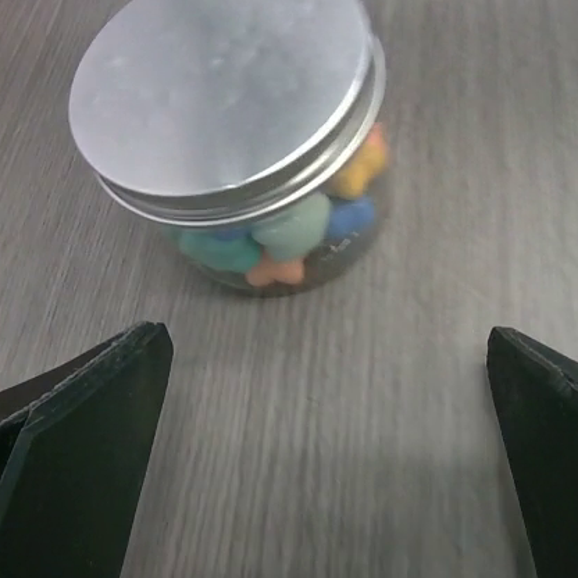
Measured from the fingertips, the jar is 68 mm away.
